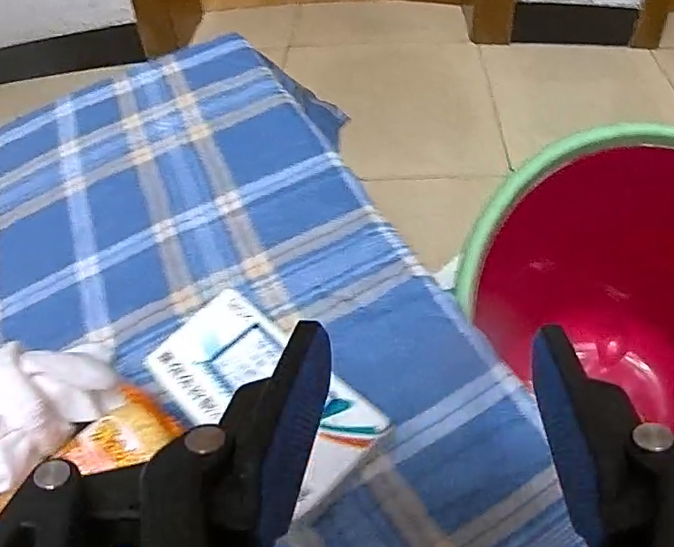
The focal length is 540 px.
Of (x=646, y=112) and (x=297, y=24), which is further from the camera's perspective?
(x=297, y=24)

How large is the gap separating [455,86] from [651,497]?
1.235 metres

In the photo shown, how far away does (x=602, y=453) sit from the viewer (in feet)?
0.244

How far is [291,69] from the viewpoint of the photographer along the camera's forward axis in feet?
4.191

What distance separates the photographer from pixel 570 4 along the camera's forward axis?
1.145 metres

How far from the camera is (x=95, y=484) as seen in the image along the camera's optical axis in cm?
8.0

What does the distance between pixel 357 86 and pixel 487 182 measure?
0.412 metres

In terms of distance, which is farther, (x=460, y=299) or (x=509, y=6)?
(x=509, y=6)

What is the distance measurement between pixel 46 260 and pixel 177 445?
23.5 centimetres

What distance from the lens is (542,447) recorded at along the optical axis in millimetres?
191

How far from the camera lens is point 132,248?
270mm

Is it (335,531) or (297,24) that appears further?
(297,24)

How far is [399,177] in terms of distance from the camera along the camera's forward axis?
104.4cm

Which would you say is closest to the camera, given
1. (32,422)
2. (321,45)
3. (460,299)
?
(32,422)

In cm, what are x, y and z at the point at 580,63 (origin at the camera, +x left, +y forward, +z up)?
(-61.0, 120.0, 52.7)

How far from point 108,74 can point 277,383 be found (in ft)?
4.985

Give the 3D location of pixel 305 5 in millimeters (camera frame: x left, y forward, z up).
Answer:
(116, 1452, 772)

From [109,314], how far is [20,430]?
3.25 inches

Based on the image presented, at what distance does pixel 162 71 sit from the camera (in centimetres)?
36.5

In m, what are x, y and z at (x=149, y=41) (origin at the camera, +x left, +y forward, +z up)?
(0.530, 1.317, 0.598)

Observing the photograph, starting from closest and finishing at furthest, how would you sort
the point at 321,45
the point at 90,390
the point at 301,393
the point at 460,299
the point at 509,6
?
the point at 301,393 < the point at 90,390 < the point at 460,299 < the point at 509,6 < the point at 321,45

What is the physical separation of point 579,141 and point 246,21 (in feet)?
4.520

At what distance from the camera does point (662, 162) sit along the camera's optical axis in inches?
11.48
